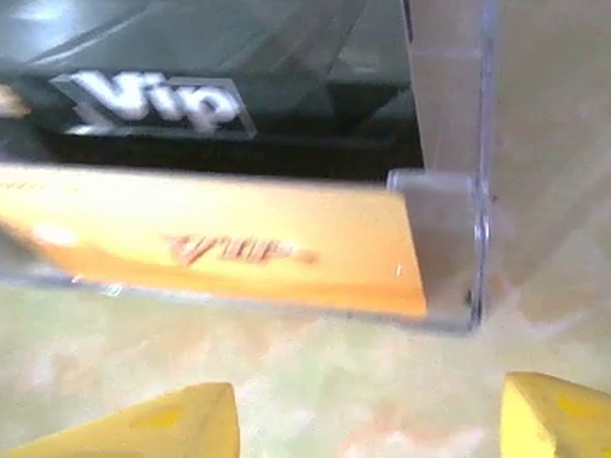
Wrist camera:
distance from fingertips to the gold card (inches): 2
